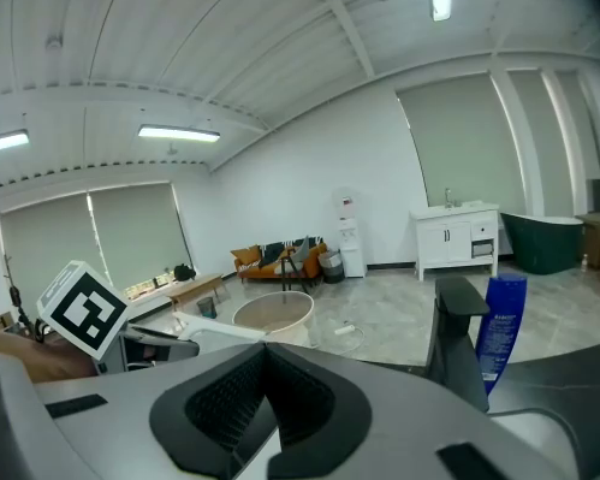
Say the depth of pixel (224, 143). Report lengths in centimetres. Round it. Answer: Its depth is about 321 cm.
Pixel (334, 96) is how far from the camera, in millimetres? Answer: I'd estimate 2328 mm.
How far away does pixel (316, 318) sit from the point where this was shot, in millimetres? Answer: Pixel (316, 318) sits about 1794 mm away.
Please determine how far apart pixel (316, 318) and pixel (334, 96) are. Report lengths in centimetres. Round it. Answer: Somewhere around 295 cm.
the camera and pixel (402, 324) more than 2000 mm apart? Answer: no
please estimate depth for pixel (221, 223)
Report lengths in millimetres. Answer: Approximately 4082 mm.
